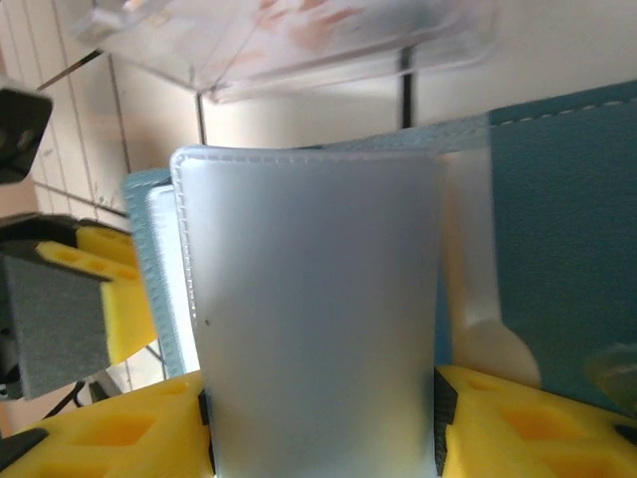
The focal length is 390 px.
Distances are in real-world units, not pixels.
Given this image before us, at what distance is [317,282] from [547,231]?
4.2 cm

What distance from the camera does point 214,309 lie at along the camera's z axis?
0.071 m

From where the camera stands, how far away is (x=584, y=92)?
2.47 inches

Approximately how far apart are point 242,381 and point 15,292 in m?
0.120

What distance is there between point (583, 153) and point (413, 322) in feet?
0.131

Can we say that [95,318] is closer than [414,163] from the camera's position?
No

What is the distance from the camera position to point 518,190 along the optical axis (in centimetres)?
7.1

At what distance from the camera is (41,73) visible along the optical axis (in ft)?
1.168

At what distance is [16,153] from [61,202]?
0.945 feet

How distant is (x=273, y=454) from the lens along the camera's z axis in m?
0.076

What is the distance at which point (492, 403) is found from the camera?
0.230 ft

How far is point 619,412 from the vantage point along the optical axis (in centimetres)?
6.8

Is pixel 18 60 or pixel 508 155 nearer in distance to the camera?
pixel 508 155

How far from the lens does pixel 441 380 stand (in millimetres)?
82

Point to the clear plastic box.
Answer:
(239, 80)

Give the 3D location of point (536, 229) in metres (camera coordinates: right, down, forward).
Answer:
(0.040, -0.002, 0.071)

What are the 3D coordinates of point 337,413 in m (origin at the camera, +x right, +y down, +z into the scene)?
(0.004, 0.032, 0.073)

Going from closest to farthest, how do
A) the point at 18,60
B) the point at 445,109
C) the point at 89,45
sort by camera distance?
the point at 445,109, the point at 89,45, the point at 18,60
